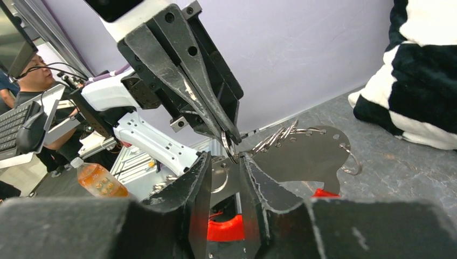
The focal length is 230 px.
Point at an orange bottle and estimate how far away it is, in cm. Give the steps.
Location: (99, 182)
Edges: (89, 191), (106, 170)
Apparent size = sqrt((106 - 89)^2 + (191 - 170)^2) = 27 px
Actual size ≈ 8.1 cm
Depth = focal length * actual size / apparent size = 230 * 8.1 / 27 = 69.0 cm
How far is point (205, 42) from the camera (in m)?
0.22
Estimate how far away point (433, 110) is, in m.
0.38
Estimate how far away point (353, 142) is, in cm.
54.4
